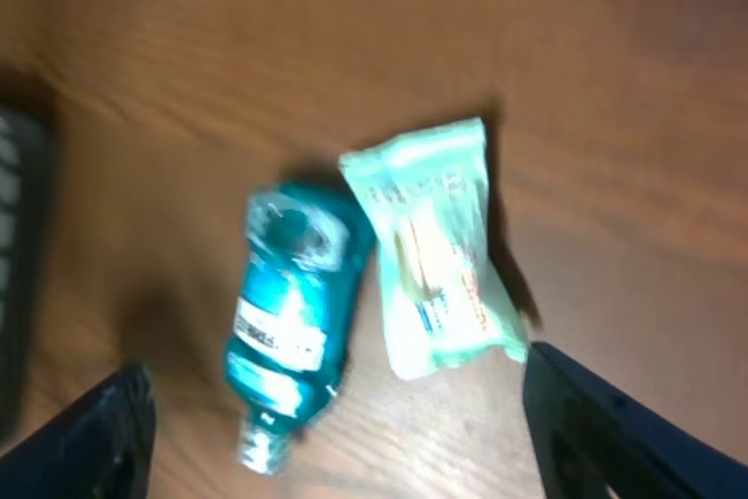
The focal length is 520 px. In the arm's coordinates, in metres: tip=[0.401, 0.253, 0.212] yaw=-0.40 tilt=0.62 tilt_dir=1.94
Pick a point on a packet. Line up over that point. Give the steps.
Packet: at (417, 177)
Where the gripper would land: (494, 275)
Error right in the picture ~ -0.039 m
Error up in the picture ~ 0.051 m
Picture right, in the arm's axes = (cos(yaw), sin(yaw)) = (cos(-0.40), sin(-0.40)) = (0.921, -0.389)
Picture up, in the arm's axes = (-sin(yaw), cos(yaw)) = (0.389, 0.921)
Move = error right * picture right + error up * picture up = -0.039 * (0.921, -0.389) + 0.051 * (0.389, 0.921) = (-0.016, 0.062) m
Goal = tip + move = (0.401, 0.253) + (-0.016, 0.062) = (0.385, 0.315) m
Length of the move = sqrt((-0.016)**2 + 0.062**2) = 0.064 m
Lined up before the move (within 0.02 m)? 0.064 >= 0.02, so no
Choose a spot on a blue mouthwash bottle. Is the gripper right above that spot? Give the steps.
Blue mouthwash bottle: at (309, 230)
Where the gripper would land: (494, 275)
Error right in the picture ~ -0.099 m
Error up in the picture ~ 0.021 m
Picture right, in the arm's axes = (cos(yaw), sin(yaw)) = (cos(-0.40), sin(-0.40)) = (0.921, -0.389)
Picture up, in the arm's axes = (-sin(yaw), cos(yaw)) = (0.389, 0.921)
Move = error right * picture right + error up * picture up = -0.099 * (0.921, -0.389) + 0.021 * (0.389, 0.921) = (-0.083, 0.058) m
Goal = tip + move = (0.401, 0.253) + (-0.083, 0.058) = (0.318, 0.311) m
Length of the move = sqrt((-0.083)**2 + 0.058**2) = 0.101 m
Lined up (within 0.02 m)? 0.101 >= 0.02, so no
